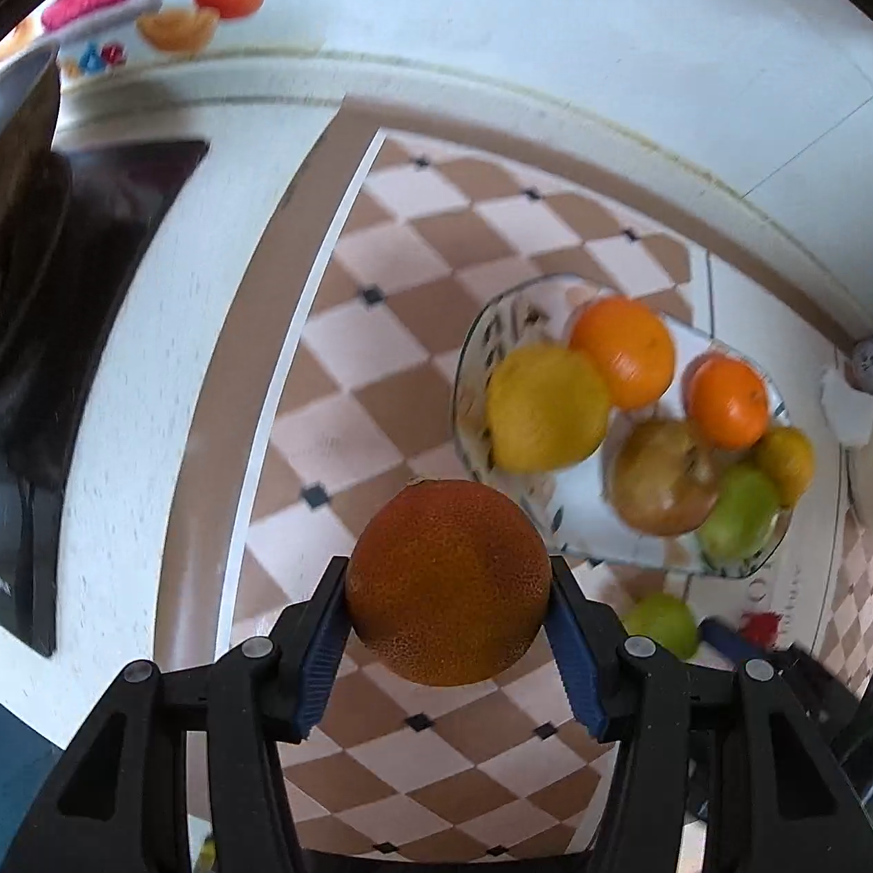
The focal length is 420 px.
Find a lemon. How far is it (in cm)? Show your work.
Position in the image: (547, 404)
Edges: (535, 344), (559, 467)
Span in pixels = √((559 - 535)² + (467 - 344)²) = 125 px
Real span ≈ 5.7 cm
Distance = focal length · real span / span in pixels = 420 · 5.7 / 125 = 19.2 cm
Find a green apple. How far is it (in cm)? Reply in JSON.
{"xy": [739, 525], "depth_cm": 20.2}
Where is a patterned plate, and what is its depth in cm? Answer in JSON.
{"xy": [566, 507], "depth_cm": 23.0}
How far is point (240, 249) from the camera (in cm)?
22.5
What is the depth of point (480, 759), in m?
0.217
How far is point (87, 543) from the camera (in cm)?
19.1
